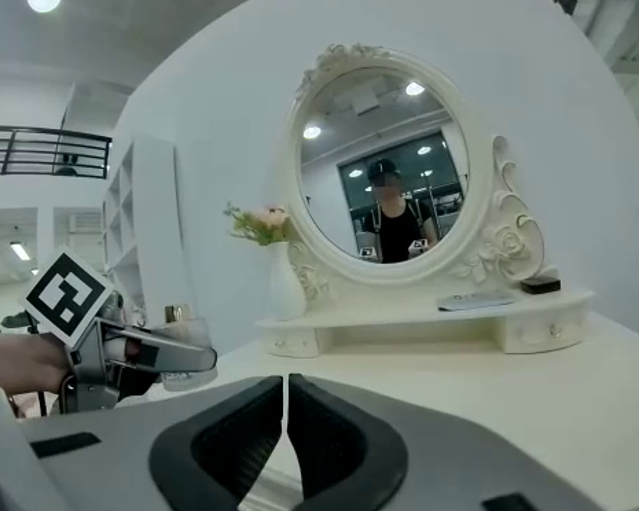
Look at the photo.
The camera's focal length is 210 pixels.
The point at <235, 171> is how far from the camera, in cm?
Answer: Around 76.3 cm.
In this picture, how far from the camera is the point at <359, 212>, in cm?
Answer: Around 54.7 cm.
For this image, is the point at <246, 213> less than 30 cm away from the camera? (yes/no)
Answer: No.
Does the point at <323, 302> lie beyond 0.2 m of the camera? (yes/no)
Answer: Yes.
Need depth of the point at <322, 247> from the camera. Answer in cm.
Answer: Around 55.5 cm.
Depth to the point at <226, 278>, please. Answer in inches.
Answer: Around 31.7 in.
